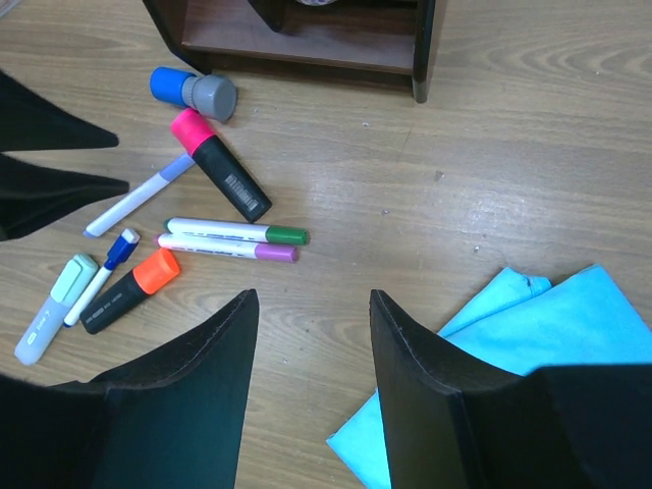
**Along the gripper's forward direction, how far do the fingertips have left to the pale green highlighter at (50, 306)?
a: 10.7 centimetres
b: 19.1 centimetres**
a

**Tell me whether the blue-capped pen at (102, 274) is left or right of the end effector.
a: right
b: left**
b

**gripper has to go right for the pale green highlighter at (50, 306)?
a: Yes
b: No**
b

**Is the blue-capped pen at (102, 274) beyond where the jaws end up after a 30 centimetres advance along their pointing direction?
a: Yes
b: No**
b

